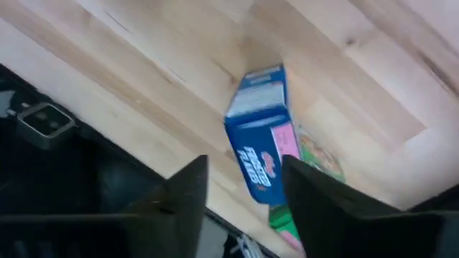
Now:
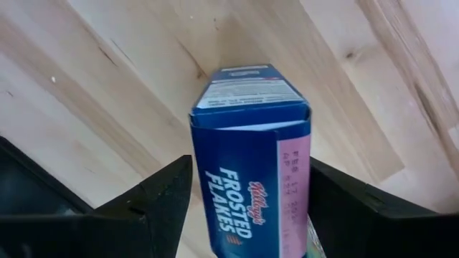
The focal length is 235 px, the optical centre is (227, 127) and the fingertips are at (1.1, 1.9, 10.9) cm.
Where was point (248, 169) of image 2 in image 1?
[259, 145]
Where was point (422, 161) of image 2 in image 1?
[445, 120]
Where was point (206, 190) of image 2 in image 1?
[239, 160]
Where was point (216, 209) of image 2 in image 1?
[247, 170]
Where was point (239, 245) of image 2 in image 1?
[265, 191]
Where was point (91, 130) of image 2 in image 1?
[166, 131]
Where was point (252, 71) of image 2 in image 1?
[266, 76]
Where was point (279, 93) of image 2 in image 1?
[273, 100]
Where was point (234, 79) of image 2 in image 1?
[252, 86]
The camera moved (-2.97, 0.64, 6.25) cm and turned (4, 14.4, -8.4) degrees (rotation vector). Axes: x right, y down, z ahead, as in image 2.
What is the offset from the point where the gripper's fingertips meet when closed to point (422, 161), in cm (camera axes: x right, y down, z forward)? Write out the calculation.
Same point in image 1: (445, 120)
Lens distortion: small
With the camera's turn undone = (445, 120) rotated by (-4, -14.4, 8.4) degrees = (353, 159)
Disparity in x = 353 - 422 = -69 px
Pixels from centre = 353 - 227 = 126 px
Depth = (focal length * move right - pixels from centre * move ahead) / disparity = (235 * (-2.97) - 126 * 6.25) / (-69) = (-697.95 - 787.5) / (-69) = -1485.45 / (-69) = 21.5 cm
Right of the camera ~ 18.1 cm
Down from the camera ~ 3.2 cm
From the fingertips = (right, down, depth) - fingertips = (18.1, 3.2, 21.5) - (1.1, 1.9, 10.9) = (17.0, 1.3, 10.6) cm
Between the fingers? no
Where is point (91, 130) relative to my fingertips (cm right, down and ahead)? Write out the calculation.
Same point in image 1: (166, 131)
Lens distortion: small
With the camera's turn undone = (166, 131) rotated by (-4, -14.4, 8.4) degrees = (96, 134)
Disparity in x = 96 - 91 = 5 px, too small to triangulate
Depth by eye ~ 21.3 cm
Right of the camera ~ -12.5 cm
Down from the camera ~ 0.2 cm
From the fingertips = (right, down, depth) - fingertips = (-12.5, 0.2, 21.3) - (1.1, 1.9, 10.9) = (-13.6, -1.7, 10.4) cm
Between the fingers? no
